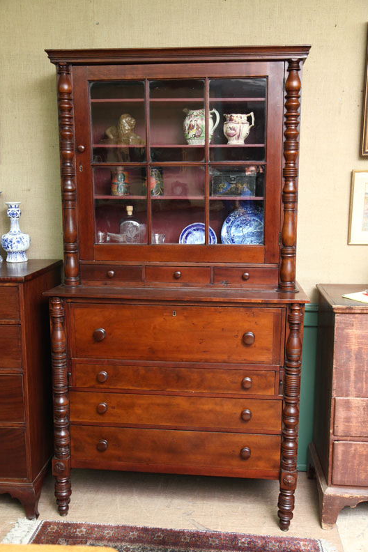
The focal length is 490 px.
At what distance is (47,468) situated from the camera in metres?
2.56

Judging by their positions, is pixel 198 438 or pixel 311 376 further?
pixel 311 376

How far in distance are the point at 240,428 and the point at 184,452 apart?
0.29 metres

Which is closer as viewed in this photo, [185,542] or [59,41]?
[185,542]

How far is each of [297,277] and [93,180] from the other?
1181 mm

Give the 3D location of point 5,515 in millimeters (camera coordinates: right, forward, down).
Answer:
(-850, 2343, 1143)

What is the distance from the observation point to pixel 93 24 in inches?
100

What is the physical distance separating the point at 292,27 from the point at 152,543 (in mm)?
2521

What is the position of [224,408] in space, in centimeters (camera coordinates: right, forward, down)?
(19, 223, 60)

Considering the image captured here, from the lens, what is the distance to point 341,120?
2496mm

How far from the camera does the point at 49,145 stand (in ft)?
8.73

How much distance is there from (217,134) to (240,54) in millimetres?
349

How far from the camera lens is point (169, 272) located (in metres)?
2.32

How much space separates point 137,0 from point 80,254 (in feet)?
4.39

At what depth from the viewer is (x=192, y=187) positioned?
90.9 inches

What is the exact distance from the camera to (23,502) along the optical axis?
2.33 m

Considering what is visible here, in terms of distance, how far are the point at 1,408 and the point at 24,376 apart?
0.63 ft

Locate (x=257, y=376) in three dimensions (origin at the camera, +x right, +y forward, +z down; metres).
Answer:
(0.33, 2.20, 0.45)

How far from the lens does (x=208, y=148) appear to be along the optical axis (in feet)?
7.36

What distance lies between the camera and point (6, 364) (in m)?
2.28
